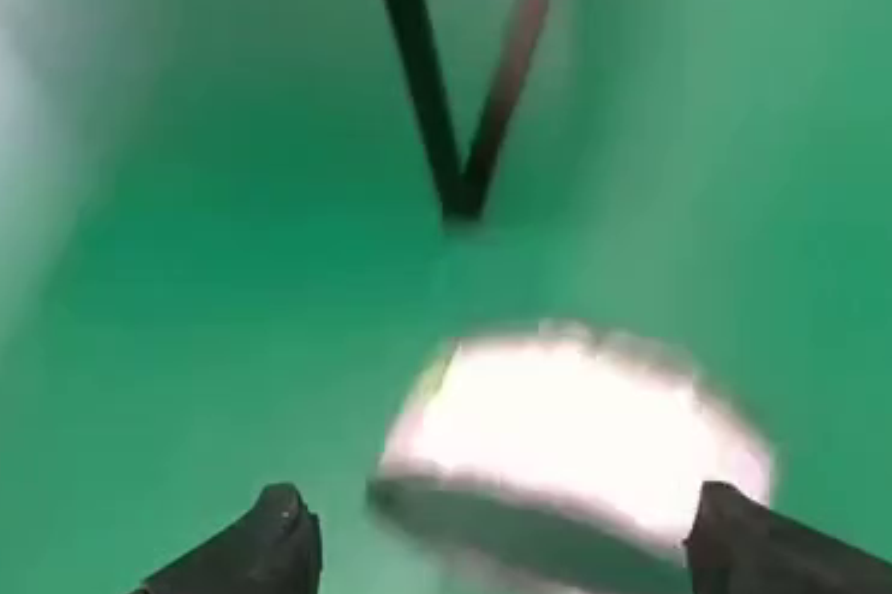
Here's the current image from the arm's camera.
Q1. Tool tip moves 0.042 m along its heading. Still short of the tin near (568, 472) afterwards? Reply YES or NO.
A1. NO.

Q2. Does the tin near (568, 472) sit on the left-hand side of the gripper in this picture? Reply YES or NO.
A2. NO.

